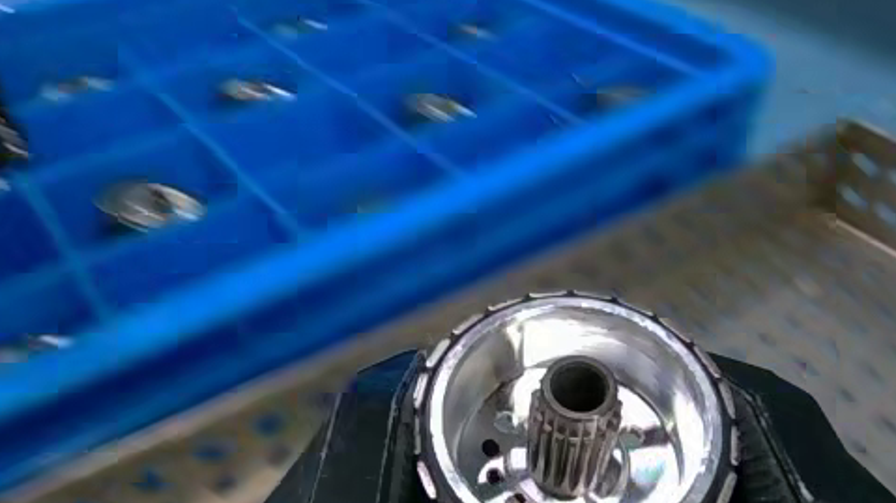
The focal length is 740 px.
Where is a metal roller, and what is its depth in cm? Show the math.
Pixel: (571, 457)
Edge pixels: (420, 468), (732, 455)
Apparent size = √((732 − 420)² + (468 − 455)²) = 312 px
Real size ≈ 3.1 cm
Distance = focal length × real size ÷ apparent size = 740 × 3.1 ÷ 312 = 7.4 cm
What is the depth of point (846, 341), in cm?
23.7
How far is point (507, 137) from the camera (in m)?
0.278
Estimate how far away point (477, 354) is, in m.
0.082
